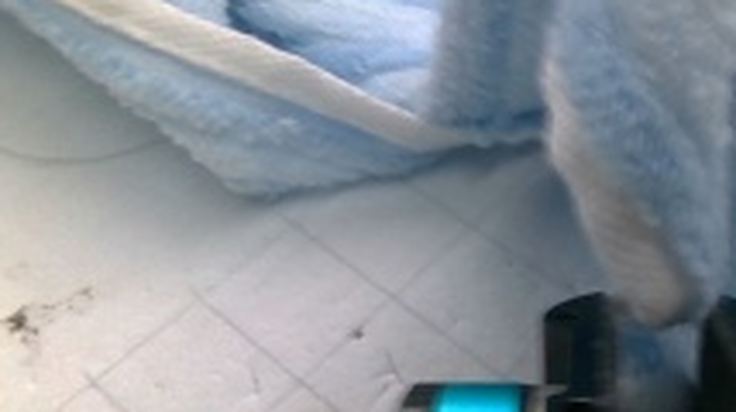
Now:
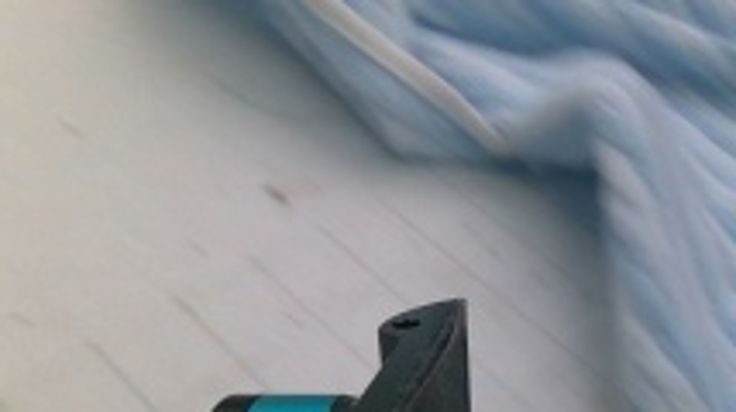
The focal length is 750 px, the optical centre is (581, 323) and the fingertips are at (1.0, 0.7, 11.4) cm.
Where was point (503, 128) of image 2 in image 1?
[409, 98]
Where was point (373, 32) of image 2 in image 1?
out of view
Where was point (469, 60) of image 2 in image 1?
out of view
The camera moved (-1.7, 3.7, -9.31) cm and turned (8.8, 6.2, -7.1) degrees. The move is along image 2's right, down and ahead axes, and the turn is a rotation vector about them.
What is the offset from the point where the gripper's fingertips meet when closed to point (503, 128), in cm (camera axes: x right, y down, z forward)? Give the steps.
Same point in image 1: (409, 98)
Lens distortion: small
Corrected for the turn = (409, 98) rotated by (-8.8, -6.2, 7.1) degrees = (351, 190)
Disparity in x = 351 - 503 = -152 px
Pixels from centre = 351 - 581 = -230 px
Depth = (focal length * move right - pixels from centre * move ahead) / disparity = (750 * (-1.7) - (-230) * (-9.31)) / (-152) = (-1275 - 2141.3) / (-152) = -3416.3 / (-152) = 22.5 cm
Right of the camera = (x - centre x) * depth / focal length = (503 - 581) * 22.5 / 750 = -2.3 cm
Down from the camera = (y - centre y) * depth / focal length = (128 - 323) * 22.5 / 750 = -5.8 cm
From the fingertips = (right, down, depth) - fingertips = (-2.3, -5.8, 22.5) - (1.0, 0.7, 11.4) = (-3.3, -6.5, 11.1) cm
If I closed now, would that point be between the fingertips? no
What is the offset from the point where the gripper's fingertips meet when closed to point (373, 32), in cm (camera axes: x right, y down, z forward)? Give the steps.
Same point in image 1: out of view, so can't triangulate
Estimated depth: about 21.5 cm
Right of the camera = (x - centre x) * depth / focal length = (373 - 581) * 21.5 / 750 = -6.0 cm
Down from the camera = (y - centre y) * depth / focal length = (32 - 323) * 21.5 / 750 = -8.3 cm
From the fingertips = (right, down, depth) - fingertips = (-6.0, -8.3, 21.5) - (1.0, 0.7, 11.4) = (-7.0, -9.0, 10.1) cm
If I closed now, would that point be between the fingertips? no
